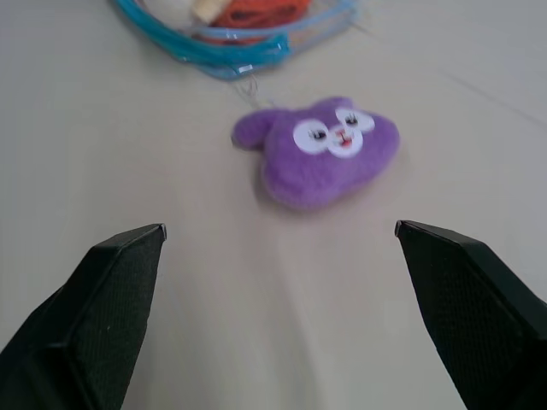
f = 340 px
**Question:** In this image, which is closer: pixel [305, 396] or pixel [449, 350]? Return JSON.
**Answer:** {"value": "pixel [449, 350]"}

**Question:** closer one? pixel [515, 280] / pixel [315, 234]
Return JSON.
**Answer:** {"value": "pixel [515, 280]"}

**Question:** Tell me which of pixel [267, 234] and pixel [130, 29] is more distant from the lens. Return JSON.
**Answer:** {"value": "pixel [130, 29]"}

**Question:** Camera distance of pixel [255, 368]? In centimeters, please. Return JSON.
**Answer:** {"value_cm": 17.3}

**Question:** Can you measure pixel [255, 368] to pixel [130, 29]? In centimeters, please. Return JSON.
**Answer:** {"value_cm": 32.2}

